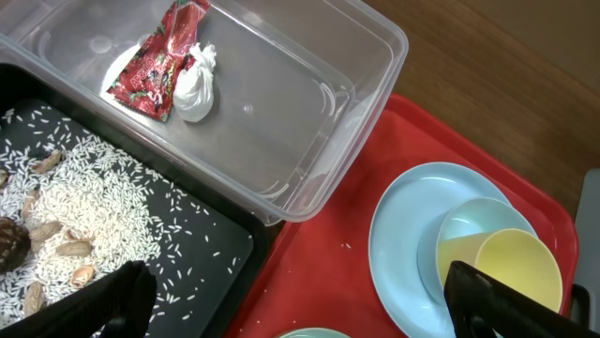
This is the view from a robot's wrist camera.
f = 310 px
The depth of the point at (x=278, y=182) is 12in.
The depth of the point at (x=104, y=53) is 12in.
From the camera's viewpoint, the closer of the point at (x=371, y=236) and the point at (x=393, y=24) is the point at (x=393, y=24).
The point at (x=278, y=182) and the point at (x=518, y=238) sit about 8in from each other.
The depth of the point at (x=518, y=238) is 9in.
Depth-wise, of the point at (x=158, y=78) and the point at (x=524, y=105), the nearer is the point at (x=158, y=78).
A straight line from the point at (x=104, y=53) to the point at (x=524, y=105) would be 20in long.
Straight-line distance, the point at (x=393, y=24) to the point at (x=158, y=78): 9in.
